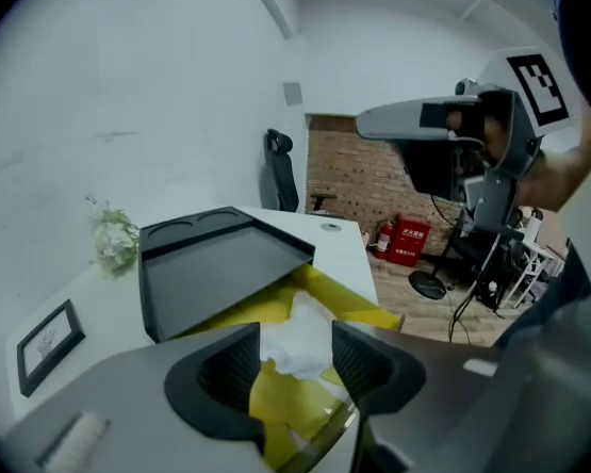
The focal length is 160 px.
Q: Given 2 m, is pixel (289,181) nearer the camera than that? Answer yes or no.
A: Yes
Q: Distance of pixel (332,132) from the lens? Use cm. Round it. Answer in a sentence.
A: The distance from the camera to pixel (332,132) is 149 cm.
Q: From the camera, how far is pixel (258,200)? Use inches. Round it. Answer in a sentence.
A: Pixel (258,200) sits 43 in from the camera.
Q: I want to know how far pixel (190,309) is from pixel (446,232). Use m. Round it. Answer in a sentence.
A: The actual distance between pixel (190,309) and pixel (446,232) is close to 2.43 m.
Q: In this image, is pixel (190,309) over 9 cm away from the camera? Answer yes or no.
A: Yes
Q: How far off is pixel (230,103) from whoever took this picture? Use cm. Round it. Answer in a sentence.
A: The estimated depth of pixel (230,103) from the camera is 62 cm.
